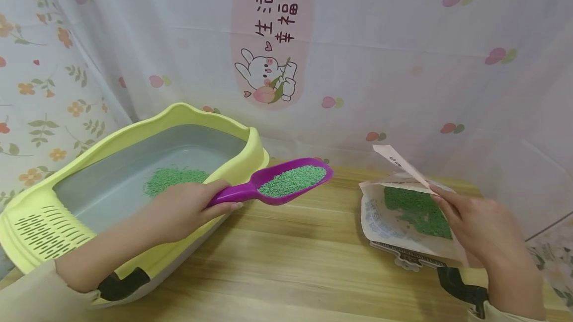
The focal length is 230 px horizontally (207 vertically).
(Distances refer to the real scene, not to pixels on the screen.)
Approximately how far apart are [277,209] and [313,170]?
21.2 cm

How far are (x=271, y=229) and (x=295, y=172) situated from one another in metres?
0.19

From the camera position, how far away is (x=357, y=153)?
2.206 feet

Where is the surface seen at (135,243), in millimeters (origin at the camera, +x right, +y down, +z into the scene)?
(-163, 98, 242)

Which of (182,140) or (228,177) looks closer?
(228,177)

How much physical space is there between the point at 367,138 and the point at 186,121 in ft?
1.55

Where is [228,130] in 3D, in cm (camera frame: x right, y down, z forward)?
(-15.5, -9.0, 61.4)

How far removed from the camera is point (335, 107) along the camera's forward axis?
56.4 cm

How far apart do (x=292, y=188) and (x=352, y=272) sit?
0.772ft

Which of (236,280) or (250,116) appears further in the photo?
(250,116)

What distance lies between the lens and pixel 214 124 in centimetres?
60.2

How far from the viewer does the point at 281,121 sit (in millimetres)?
616

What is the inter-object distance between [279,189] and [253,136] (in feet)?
0.57

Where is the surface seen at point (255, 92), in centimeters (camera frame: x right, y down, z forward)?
(-7.5, -18.5, 56.6)

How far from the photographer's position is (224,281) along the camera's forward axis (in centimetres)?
41.7

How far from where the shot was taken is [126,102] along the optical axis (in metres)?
0.63

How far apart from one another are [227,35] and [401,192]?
1.910ft

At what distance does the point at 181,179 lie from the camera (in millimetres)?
571

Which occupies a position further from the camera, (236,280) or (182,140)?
(182,140)

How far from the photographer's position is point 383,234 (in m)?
0.51

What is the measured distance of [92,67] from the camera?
51.3 cm
